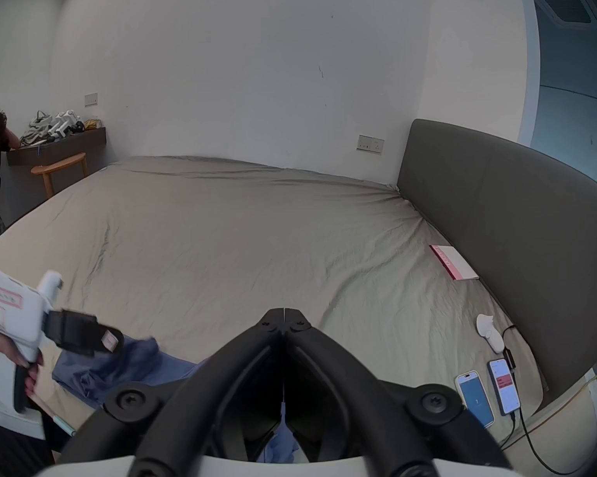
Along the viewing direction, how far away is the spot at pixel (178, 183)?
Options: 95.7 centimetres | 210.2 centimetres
95.7 centimetres

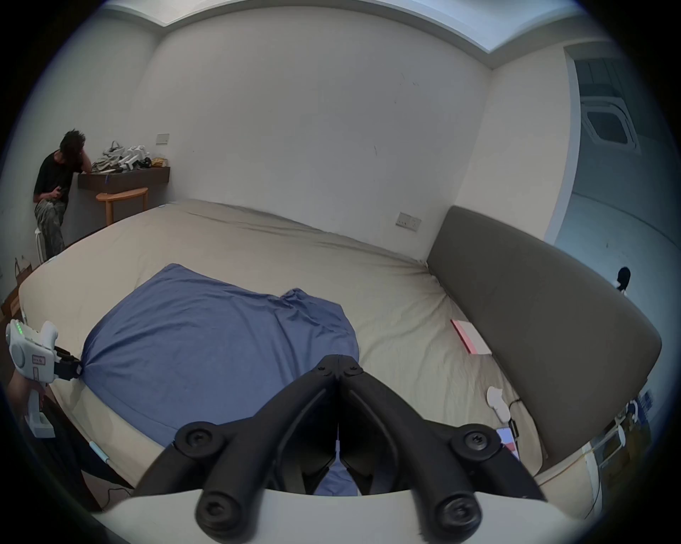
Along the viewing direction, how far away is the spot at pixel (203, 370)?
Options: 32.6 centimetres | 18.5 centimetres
32.6 centimetres

